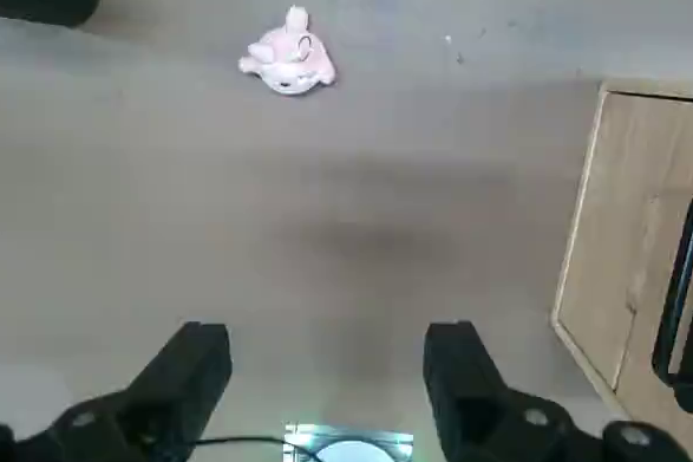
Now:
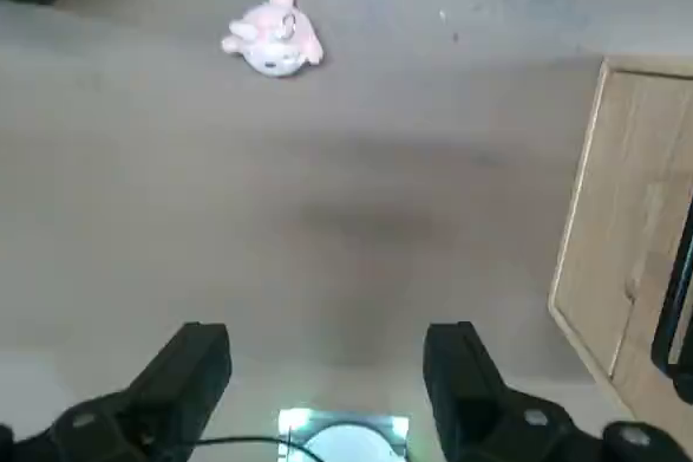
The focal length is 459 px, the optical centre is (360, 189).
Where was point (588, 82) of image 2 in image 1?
[588, 103]
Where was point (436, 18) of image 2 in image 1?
[442, 42]
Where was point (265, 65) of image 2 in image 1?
[279, 85]
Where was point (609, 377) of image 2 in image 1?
[613, 391]
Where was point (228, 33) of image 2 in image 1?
[246, 55]
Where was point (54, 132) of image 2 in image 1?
[76, 147]
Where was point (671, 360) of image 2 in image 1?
[671, 370]
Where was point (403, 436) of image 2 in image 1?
[407, 454]
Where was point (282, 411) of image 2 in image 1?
[288, 427]
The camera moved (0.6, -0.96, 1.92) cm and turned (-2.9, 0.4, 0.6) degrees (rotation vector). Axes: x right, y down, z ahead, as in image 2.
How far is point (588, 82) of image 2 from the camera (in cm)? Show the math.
In image 1: (588, 103)
Lens distortion: small
Without the rotation = (588, 103) rotated by (2.9, -0.4, -0.6) degrees = (585, 77)
Shift in y = 77 - 82 = -5 px, too small to triangulate
Estimated depth ~ 54.1 cm
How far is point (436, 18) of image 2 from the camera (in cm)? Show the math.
In image 1: (442, 42)
Lens distortion: small
Without the rotation = (442, 42) rotated by (2.9, -0.4, -0.6) degrees = (438, 15)
Shift in y = 15 - 18 = -3 px, too small to triangulate
Estimated depth ~ 52.1 cm
